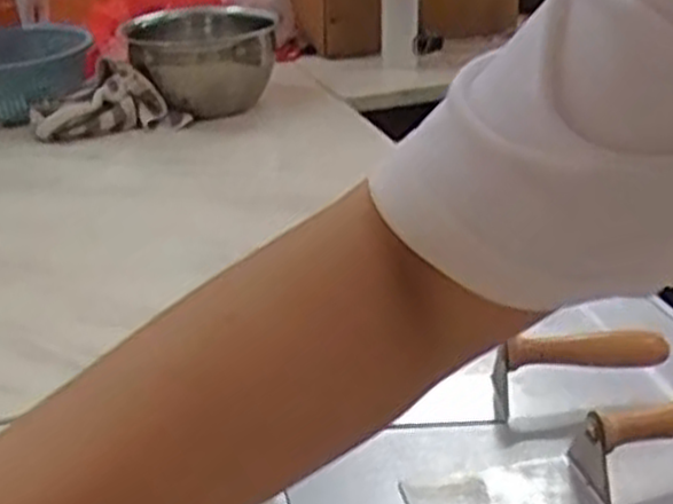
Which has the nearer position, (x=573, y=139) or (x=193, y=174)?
(x=573, y=139)

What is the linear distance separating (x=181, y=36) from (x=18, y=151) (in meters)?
0.380

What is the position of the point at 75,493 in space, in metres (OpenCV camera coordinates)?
(-0.066, 0.061, 0.220)

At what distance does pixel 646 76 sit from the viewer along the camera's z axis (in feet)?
0.852

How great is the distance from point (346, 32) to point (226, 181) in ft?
1.912

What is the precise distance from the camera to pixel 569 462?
0.504m

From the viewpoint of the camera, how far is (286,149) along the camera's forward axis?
1580 millimetres

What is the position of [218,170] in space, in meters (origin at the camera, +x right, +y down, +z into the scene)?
(-0.195, -0.135, 1.476)

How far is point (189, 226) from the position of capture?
1356mm

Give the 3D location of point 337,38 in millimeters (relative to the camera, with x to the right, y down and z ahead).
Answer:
(0, -444, 1903)

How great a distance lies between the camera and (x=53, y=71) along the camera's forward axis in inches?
68.01

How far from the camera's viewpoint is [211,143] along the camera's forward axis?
1540 mm

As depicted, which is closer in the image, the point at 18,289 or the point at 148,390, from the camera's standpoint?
the point at 148,390

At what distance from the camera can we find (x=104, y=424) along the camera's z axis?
0.762 feet

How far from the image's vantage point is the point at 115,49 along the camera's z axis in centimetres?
174.3

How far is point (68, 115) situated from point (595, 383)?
1.237 meters

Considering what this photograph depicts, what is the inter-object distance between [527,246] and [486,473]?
0.803ft

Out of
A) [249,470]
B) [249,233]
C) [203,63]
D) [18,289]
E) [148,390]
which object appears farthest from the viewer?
[203,63]

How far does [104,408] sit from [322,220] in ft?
0.353

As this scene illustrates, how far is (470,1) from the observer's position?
1.947 meters

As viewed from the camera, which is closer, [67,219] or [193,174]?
[67,219]

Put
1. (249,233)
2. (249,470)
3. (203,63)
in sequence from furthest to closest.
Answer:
(203,63) > (249,233) > (249,470)

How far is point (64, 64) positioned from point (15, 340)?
90.1cm
